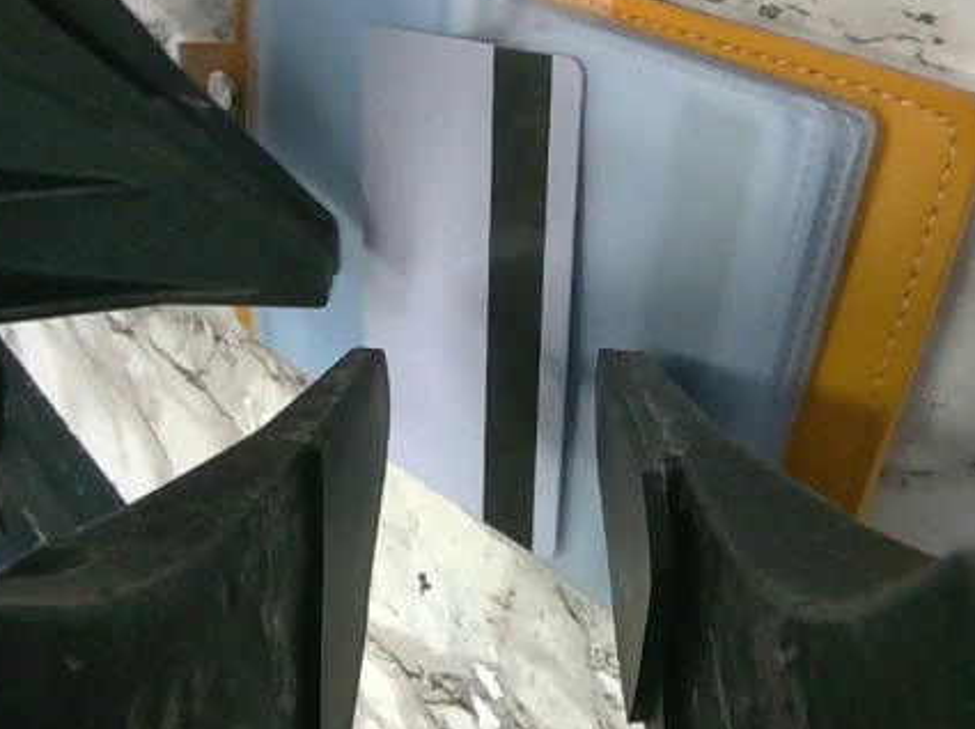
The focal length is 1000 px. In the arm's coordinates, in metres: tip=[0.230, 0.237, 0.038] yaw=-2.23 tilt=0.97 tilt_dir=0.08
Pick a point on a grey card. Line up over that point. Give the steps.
Grey card: pixel (471, 106)
Where the gripper would land: (565, 343)
Offset right in the image ≈ -0.020 m
Offset up in the image ≈ 0.037 m
Image right, in the arm's axes = (cos(yaw), sin(yaw)) = (cos(-2.23), sin(-2.23)) = (-0.612, -0.790)
Image up, in the arm's axes = (-sin(yaw), cos(yaw)) = (0.790, -0.612)
Move = offset right × image right + offset up × image up = -0.020 × (-0.612, -0.790) + 0.037 × (0.790, -0.612) = (0.041, -0.007) m
Goal = tip + move = (0.230, 0.237) + (0.041, -0.007) = (0.271, 0.230) m
Length of the move = √(0.041² + (-0.007)²) = 0.042 m
Lined up before moving (within 0.02 m)? 0.042 ≥ 0.02, so no
